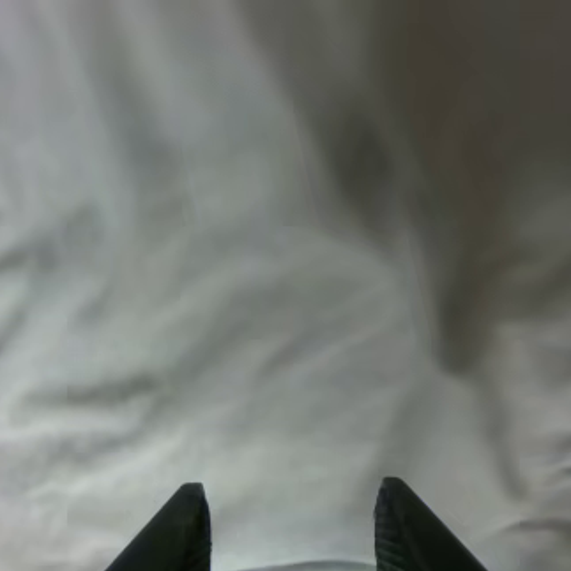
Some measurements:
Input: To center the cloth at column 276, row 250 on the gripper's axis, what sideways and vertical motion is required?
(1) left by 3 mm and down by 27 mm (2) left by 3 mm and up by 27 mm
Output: 2
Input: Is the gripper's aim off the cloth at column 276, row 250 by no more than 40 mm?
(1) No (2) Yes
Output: 2
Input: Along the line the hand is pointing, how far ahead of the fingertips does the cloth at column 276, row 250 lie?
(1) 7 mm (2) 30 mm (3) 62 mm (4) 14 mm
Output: 3
